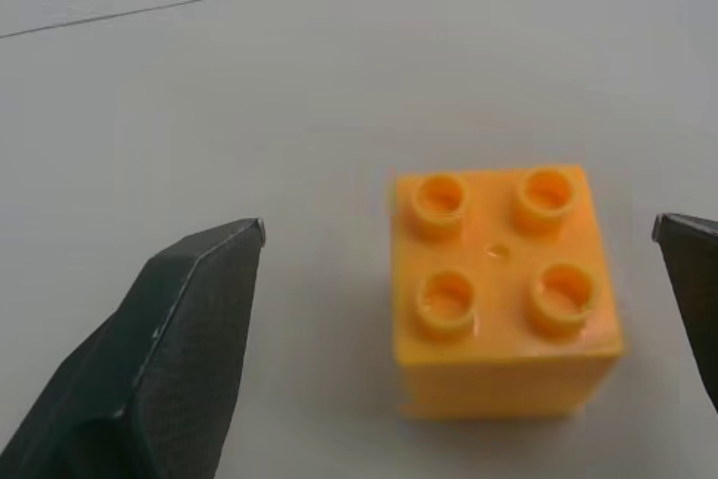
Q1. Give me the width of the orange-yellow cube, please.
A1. About 3.1cm, judging by the image.

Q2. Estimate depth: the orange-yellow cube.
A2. I'd estimate 8.4cm.

